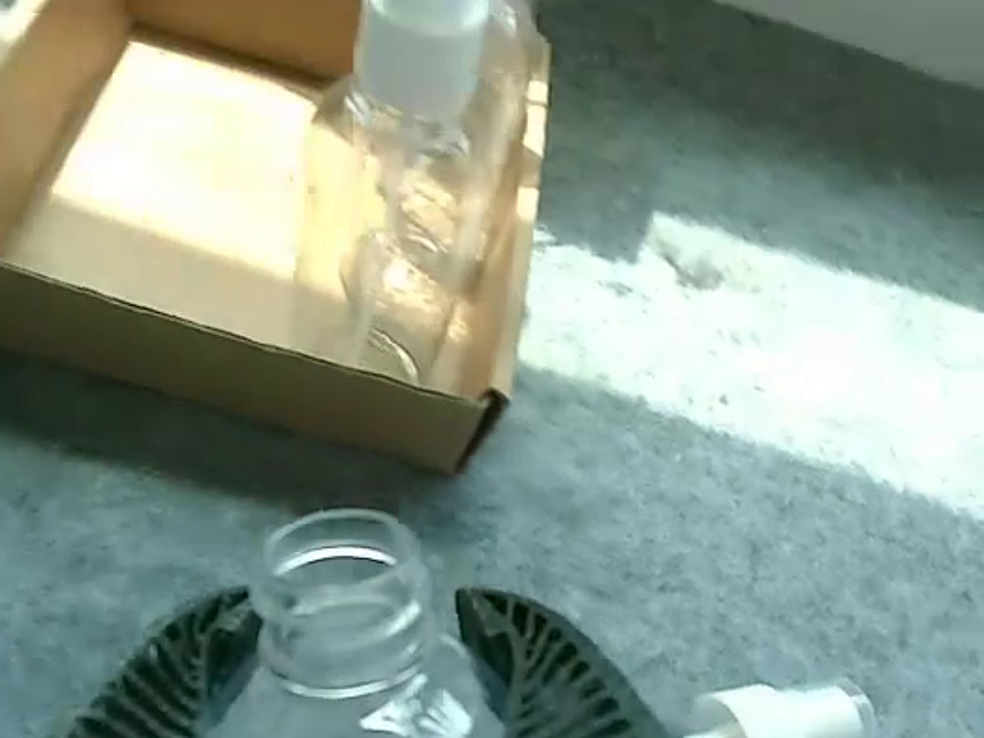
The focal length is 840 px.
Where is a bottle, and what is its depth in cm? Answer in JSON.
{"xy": [397, 194], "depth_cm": 17.6}
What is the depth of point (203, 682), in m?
0.099
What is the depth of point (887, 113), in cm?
38.1
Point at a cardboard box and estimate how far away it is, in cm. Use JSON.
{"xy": [96, 213], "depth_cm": 26.1}
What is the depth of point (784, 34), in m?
0.397
